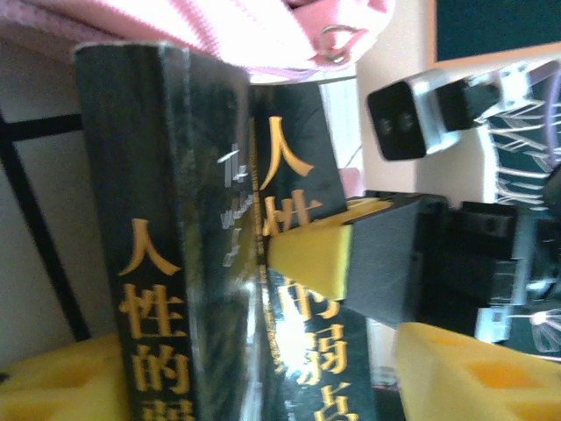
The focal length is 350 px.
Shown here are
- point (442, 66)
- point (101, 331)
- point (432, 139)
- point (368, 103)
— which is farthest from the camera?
point (442, 66)

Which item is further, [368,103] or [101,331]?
[368,103]

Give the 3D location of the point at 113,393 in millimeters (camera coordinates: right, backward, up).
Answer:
(-32, -66, -35)

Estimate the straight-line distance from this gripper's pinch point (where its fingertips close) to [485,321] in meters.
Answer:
0.10

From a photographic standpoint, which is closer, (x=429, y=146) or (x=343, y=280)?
(x=343, y=280)

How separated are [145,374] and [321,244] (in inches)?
3.66

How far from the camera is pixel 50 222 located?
0.262 feet

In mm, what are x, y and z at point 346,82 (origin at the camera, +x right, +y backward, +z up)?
(85, -432, 163)

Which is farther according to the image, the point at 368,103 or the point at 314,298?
the point at 368,103

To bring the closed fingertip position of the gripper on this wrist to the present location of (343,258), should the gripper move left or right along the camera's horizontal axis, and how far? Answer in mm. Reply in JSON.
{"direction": "right", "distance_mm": 25}

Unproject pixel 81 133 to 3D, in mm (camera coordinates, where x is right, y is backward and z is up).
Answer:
(-50, -88, 20)

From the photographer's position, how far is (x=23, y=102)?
0.244 ft

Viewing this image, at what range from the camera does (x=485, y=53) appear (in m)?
0.49

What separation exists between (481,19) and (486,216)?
1.532 ft

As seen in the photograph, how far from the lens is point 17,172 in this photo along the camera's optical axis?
0.07 meters

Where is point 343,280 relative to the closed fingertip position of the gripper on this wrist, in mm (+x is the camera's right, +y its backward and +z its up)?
(26, -52, 6)

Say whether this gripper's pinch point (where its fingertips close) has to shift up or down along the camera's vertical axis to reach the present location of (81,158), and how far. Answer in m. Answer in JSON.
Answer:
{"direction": "up", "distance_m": 0.048}

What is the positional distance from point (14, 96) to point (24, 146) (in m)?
0.01

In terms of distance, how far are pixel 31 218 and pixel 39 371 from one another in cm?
3.2

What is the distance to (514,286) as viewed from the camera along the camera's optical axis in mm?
145

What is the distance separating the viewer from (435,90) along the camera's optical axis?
168 millimetres

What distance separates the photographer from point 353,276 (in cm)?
14.7

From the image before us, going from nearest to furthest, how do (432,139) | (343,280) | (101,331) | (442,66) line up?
1. (101,331)
2. (343,280)
3. (432,139)
4. (442,66)

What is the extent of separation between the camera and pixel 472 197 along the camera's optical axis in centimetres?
17.5

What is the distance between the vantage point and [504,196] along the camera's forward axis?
54.9 centimetres

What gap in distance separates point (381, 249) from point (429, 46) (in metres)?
0.48
